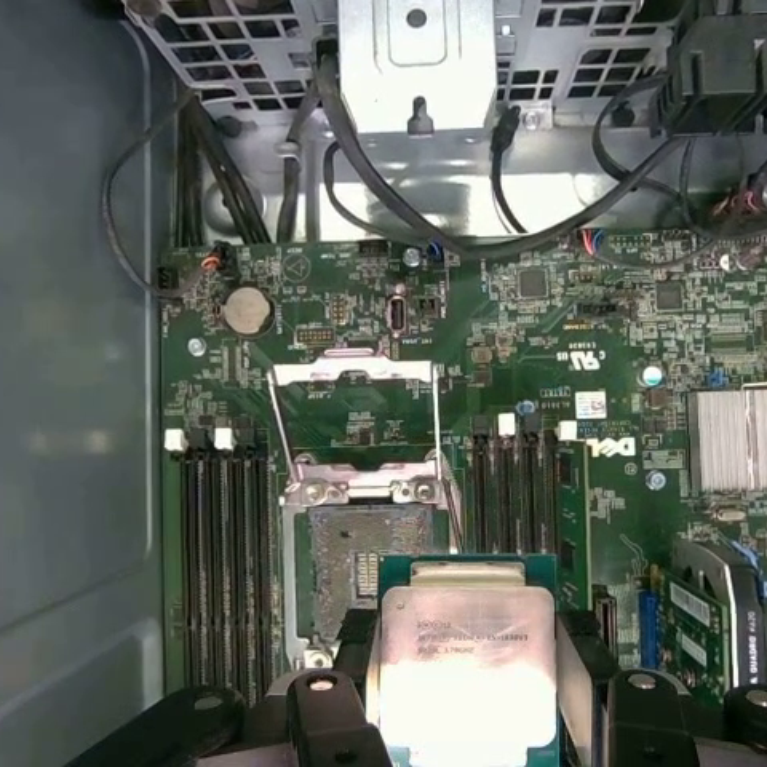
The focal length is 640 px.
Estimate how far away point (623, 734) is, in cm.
9.3
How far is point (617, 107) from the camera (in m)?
0.285
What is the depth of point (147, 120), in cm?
27.2
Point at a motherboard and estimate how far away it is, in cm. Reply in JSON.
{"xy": [646, 424], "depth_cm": 26.7}
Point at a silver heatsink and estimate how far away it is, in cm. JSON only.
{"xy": [748, 432], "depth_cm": 25.8}
